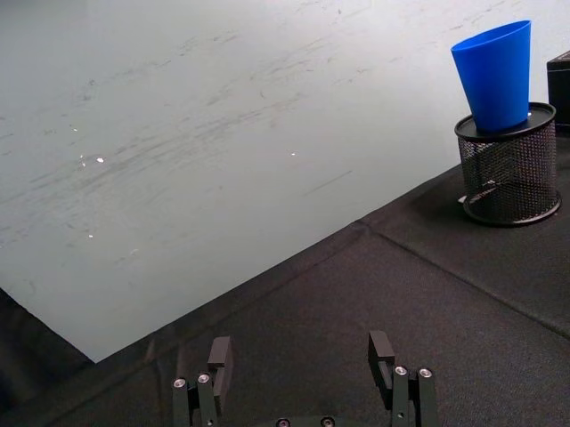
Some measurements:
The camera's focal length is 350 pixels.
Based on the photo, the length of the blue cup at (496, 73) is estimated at 3.8 inches.
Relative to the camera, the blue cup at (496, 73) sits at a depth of 11.8 inches.
